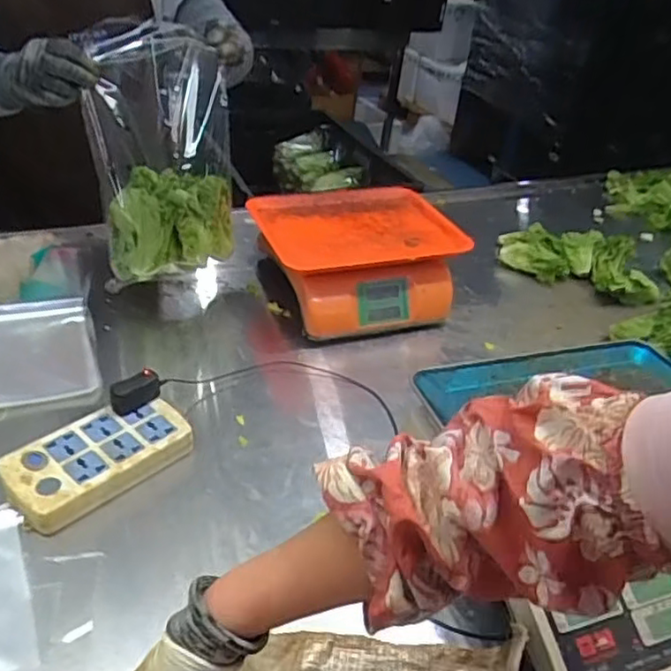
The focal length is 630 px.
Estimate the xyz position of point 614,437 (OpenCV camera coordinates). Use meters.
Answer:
(0.138, 0.051, 0.314)

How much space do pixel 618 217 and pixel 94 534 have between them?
3.840ft

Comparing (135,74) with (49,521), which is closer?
(49,521)

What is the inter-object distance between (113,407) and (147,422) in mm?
41

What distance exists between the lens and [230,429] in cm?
74.9

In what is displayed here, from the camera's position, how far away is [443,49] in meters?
2.60

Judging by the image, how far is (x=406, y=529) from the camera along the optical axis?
0.35 metres

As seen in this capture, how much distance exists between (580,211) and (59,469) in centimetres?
122.5

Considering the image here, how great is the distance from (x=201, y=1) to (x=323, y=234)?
44.3 centimetres

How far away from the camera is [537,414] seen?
0.34 m

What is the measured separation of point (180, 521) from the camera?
635mm

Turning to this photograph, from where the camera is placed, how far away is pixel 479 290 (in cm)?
106.6

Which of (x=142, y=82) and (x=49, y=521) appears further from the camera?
(x=142, y=82)

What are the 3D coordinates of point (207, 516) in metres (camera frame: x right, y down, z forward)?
(-0.129, 0.184, 0.642)

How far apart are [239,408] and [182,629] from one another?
396mm

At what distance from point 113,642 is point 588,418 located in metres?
0.42

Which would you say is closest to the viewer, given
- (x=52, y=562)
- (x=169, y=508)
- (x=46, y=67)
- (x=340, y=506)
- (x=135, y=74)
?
(x=340, y=506)

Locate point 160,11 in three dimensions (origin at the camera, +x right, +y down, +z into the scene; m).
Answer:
(-0.291, -0.537, 1.053)

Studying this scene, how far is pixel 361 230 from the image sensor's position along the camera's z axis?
952mm

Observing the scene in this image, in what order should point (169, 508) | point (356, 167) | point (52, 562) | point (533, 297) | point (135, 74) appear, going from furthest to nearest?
point (356, 167) → point (533, 297) → point (135, 74) → point (169, 508) → point (52, 562)

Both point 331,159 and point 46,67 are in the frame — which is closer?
point 46,67

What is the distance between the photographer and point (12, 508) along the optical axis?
0.60 meters

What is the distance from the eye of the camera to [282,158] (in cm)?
165.8
